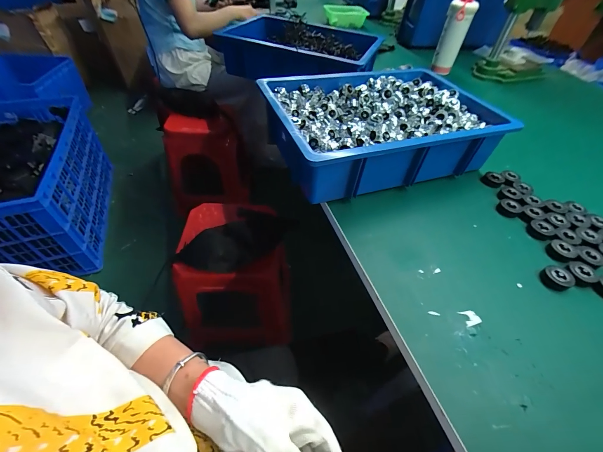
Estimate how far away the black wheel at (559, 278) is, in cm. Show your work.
Edge pixels: (539, 274), (575, 282)
Actual size ≈ 5.7 cm
Size in the image = √((575 - 539)² + (282 - 274)²) = 37 px
Focal length ≈ 280 px
Depth = focal length × actual size / size in the image = 280 × 5.7 / 37 = 43.1 cm
